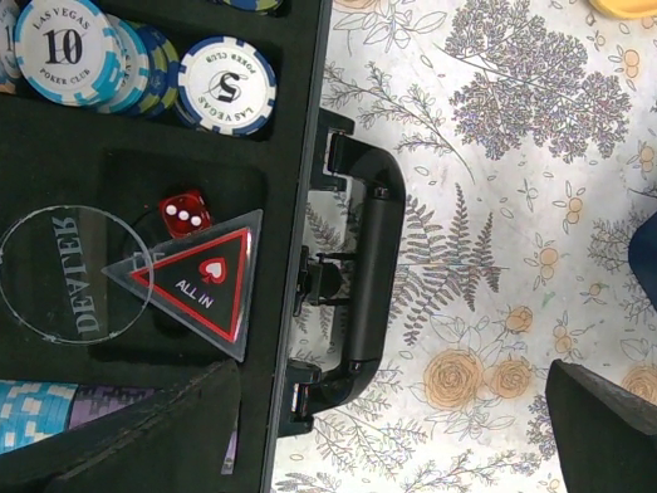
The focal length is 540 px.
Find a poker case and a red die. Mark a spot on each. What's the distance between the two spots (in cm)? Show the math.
Poker case: at (69, 156), depth: about 21.5 cm
Red die: at (184, 213), depth: about 23.1 cm
Difference across the image: about 4.5 cm
Depth difference = 23.1 - 21.5 = 1.6 cm
Distance = sqrt(difference across the image^2 + depth difference^2) = sqrt(4.5^2 + 1.6^2) = 4.8 cm
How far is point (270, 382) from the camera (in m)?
0.26
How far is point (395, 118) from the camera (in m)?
0.30
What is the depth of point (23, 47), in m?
0.20
